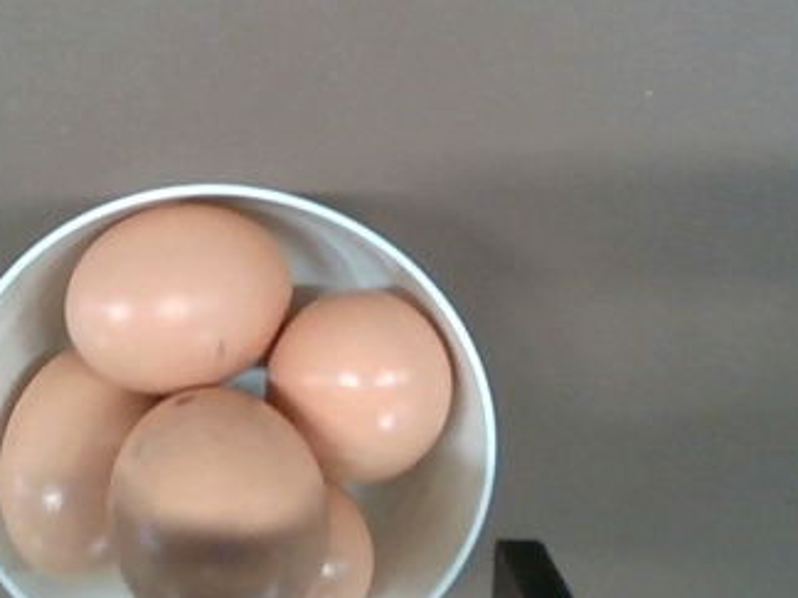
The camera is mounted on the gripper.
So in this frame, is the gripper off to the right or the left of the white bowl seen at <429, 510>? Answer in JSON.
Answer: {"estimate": "left"}
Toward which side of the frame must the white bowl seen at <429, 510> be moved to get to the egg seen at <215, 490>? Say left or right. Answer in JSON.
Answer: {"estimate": "left"}
